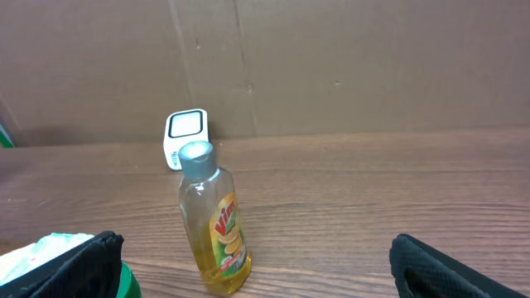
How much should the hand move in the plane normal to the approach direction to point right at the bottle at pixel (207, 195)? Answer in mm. left: 50, down: 67
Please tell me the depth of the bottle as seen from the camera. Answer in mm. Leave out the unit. 240
